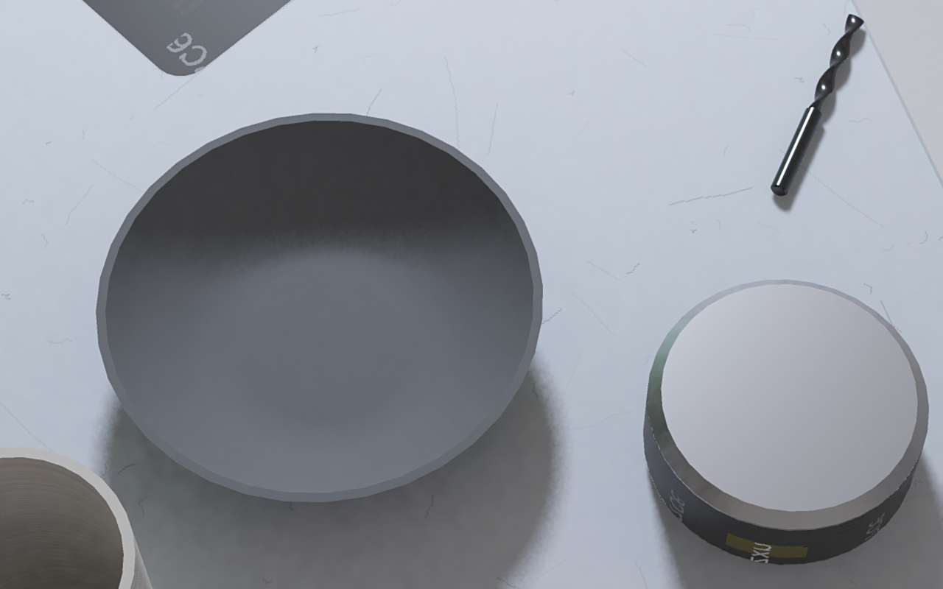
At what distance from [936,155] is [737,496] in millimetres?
908

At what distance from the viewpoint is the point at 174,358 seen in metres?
0.75

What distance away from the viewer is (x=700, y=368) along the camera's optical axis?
0.72 metres

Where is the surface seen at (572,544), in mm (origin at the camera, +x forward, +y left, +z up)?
(730, -31, -77)

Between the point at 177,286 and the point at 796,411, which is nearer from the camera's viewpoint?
the point at 796,411

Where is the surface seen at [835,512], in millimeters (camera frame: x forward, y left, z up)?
(697, -107, -64)

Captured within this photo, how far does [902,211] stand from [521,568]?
0.591 feet

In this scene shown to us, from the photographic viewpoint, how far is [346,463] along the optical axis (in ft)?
2.41

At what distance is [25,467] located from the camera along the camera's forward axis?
2.090 feet

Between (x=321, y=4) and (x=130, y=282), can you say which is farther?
(x=321, y=4)

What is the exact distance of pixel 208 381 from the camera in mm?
754

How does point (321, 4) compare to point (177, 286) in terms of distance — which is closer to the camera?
point (177, 286)

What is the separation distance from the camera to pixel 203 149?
0.77 metres

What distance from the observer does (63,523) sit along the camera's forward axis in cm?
66.7

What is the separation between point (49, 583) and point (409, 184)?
0.17m

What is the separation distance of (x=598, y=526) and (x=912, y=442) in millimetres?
100

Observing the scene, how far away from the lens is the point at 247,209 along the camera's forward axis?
2.548 feet
